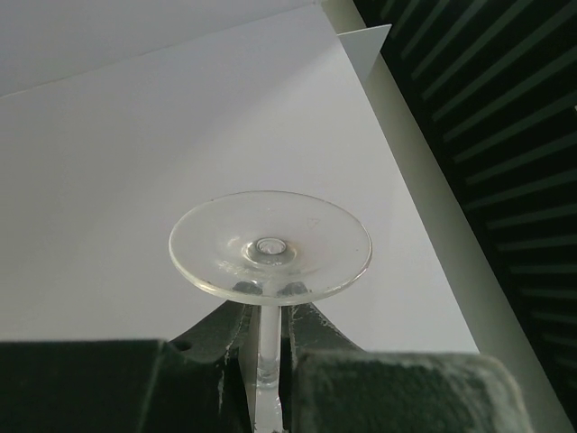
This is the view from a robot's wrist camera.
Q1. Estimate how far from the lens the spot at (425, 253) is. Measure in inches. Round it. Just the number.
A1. 29

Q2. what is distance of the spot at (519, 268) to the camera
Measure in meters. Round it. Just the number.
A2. 1.92

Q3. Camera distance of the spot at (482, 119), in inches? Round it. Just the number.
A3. 70

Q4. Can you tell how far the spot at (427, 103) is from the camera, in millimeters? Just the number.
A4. 2102

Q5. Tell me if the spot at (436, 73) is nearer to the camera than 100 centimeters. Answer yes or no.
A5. no

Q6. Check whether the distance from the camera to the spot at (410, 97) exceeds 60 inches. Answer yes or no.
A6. yes

